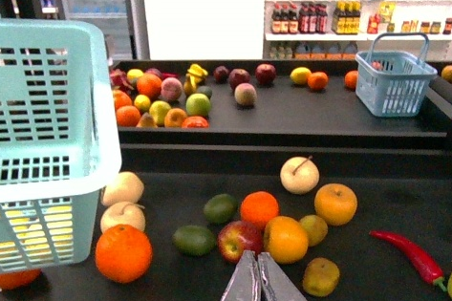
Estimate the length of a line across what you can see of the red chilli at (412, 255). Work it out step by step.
Physical span ≈ 13.9 cm
Opposite edges: (384, 231), (442, 281)
Span in pixels = √((442 - 384)² + (281 - 231)²) = 77 px
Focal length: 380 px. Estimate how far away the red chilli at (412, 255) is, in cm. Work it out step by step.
Depth = focal length · physical span / span in pixels = 380 · 13.9 / 77 = 68.6 cm
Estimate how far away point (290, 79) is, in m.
1.69
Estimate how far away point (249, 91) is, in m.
1.43
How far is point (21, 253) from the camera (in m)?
0.39
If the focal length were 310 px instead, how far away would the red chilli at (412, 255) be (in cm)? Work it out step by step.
Depth = focal length · physical span / span in pixels = 310 · 13.9 / 77 = 56.0 cm
